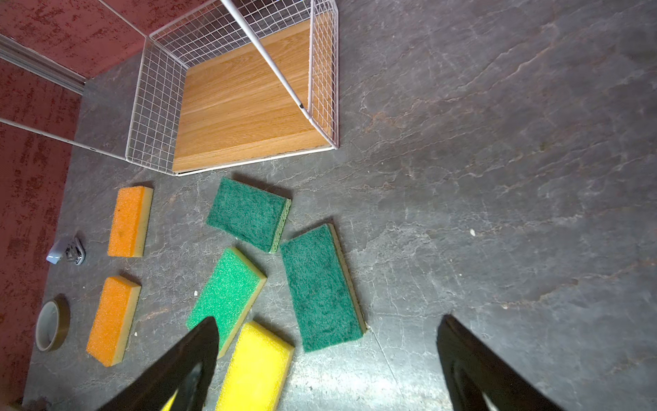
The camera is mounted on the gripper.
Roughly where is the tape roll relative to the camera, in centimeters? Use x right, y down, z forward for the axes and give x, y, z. (-55.8, 23.5, 47.4)
